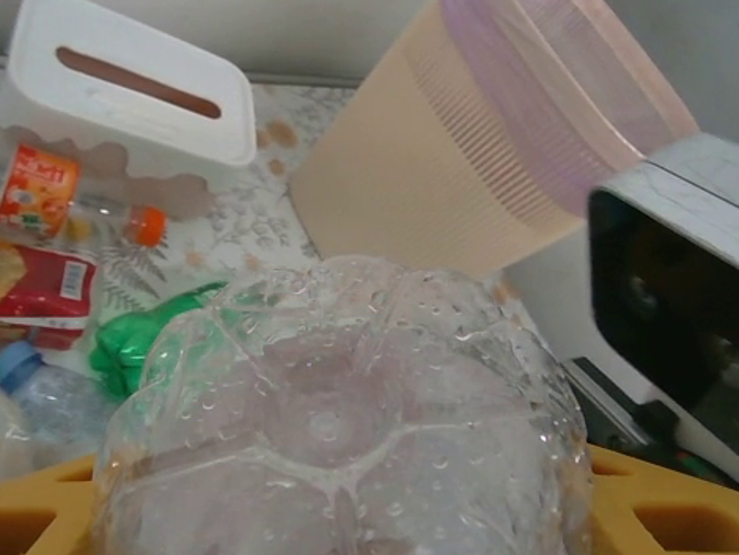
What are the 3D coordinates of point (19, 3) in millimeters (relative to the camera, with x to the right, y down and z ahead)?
(-303, -237, 503)

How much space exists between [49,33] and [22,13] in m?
0.021

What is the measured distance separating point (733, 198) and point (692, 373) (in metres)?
0.042

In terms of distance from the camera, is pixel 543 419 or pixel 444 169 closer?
pixel 543 419

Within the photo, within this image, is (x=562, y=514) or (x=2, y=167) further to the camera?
(x=2, y=167)

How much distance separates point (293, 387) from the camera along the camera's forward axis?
0.224 feet

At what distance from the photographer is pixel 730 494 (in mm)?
76

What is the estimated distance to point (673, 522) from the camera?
75mm

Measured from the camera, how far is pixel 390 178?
0.534m

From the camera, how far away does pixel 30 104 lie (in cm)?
38.9

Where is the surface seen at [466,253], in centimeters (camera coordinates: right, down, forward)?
(8.1, -2.1, 53.1)

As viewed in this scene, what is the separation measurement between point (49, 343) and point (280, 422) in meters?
0.374

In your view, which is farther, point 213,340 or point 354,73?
point 354,73

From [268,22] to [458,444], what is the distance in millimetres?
709

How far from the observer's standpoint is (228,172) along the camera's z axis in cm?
48.1

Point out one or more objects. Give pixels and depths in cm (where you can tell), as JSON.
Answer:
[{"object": "bin", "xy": [431, 180], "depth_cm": 50.9}, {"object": "white tissue box", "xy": [125, 93], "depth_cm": 44.4}, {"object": "clear plastic bottle", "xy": [337, 447]}]

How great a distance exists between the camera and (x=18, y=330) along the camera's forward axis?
1.195 feet

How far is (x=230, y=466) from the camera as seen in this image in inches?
2.41
